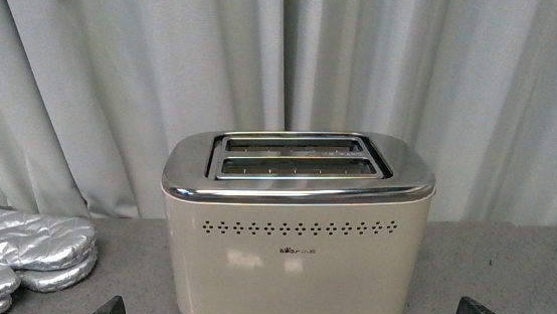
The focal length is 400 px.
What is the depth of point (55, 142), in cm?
58.5
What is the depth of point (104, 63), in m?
0.536
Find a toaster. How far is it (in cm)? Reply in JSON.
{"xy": [298, 242], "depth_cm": 35.7}
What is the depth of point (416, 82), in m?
0.554
